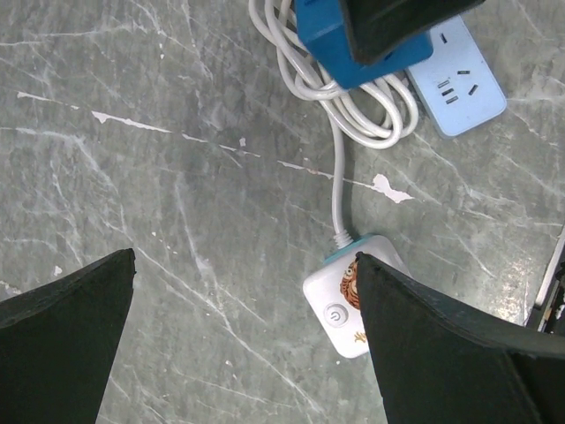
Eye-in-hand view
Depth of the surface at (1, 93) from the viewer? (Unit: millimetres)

428 mm.

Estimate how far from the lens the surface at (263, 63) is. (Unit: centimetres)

About 33.7 cm from the camera.

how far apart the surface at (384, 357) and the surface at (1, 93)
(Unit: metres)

It comes to 0.513 m.

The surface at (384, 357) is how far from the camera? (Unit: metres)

I'd say 0.117 m.

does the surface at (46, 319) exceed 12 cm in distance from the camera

no

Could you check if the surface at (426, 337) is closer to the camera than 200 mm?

yes

